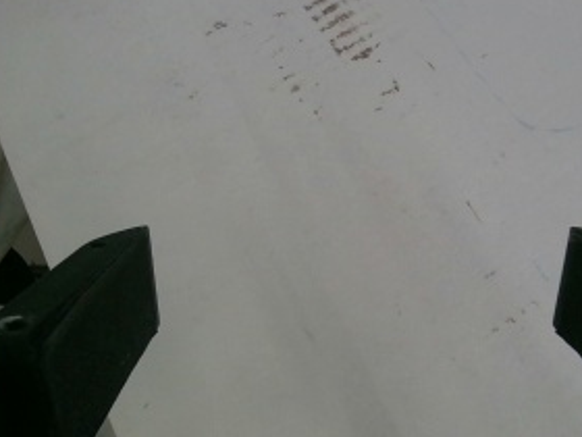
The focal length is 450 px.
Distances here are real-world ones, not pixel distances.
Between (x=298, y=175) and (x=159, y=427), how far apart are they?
6.33 inches

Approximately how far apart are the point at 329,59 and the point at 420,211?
12.3cm

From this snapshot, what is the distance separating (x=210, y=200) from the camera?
0.28m

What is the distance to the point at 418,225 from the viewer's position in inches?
10.63

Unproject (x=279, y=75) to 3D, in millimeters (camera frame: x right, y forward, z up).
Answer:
(-7, 306, 96)

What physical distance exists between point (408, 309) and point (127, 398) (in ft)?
0.53

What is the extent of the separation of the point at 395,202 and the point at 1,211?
39.7 centimetres

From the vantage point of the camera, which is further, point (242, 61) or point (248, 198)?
point (242, 61)

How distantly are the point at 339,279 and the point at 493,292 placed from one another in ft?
0.29

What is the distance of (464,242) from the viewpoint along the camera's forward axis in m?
0.27

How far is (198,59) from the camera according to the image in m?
0.31

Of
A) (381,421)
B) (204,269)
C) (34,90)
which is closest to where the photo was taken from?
(381,421)

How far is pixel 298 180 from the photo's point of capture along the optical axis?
282 mm

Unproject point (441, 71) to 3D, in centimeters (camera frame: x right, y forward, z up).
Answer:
(10.3, 30.4, 10.0)

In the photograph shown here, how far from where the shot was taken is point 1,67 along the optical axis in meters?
0.32

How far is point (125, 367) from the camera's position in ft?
0.27

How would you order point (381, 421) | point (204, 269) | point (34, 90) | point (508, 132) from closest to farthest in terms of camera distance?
1. point (381, 421)
2. point (204, 269)
3. point (508, 132)
4. point (34, 90)

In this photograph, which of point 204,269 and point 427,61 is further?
point 427,61

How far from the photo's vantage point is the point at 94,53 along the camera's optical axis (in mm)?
316

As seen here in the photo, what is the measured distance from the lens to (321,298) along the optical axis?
10.16 inches

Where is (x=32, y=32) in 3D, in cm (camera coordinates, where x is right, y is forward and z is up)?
(-18.1, 32.4, 13.0)

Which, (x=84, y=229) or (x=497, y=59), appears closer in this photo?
(x=84, y=229)

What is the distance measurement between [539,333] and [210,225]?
19.9 cm
